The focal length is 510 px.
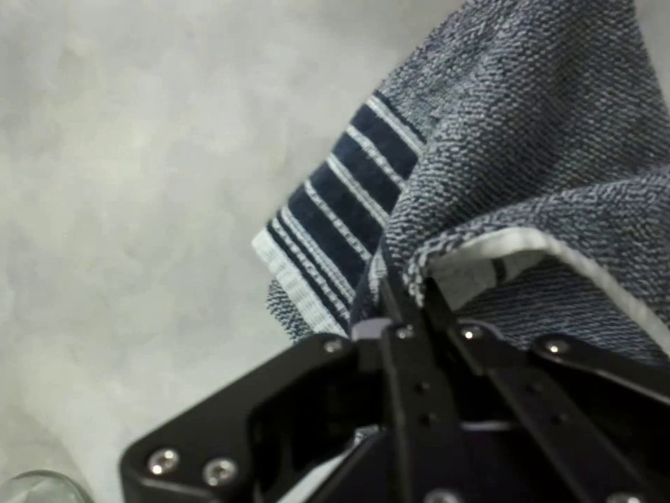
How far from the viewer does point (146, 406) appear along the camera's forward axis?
0.361m

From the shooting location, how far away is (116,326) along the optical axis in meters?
0.364

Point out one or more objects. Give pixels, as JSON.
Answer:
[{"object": "towel", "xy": [543, 126]}]

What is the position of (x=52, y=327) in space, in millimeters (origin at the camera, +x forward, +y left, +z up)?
(376, 211, -57)

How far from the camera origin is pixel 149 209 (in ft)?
1.166

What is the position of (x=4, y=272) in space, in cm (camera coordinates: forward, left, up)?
(38.3, 25.2, -1.6)

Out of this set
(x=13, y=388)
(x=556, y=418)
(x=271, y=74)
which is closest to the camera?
(x=556, y=418)

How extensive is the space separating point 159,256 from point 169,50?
142 mm

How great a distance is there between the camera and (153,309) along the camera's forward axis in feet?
1.172

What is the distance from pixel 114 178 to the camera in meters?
0.360

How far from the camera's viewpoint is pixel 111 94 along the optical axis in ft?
1.180

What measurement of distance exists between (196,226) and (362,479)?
0.287 meters

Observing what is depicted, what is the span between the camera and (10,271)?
1.253 ft

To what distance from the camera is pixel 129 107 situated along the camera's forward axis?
1.171 ft

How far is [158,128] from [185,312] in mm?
129

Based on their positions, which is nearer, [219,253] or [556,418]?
[556,418]

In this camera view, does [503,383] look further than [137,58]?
No
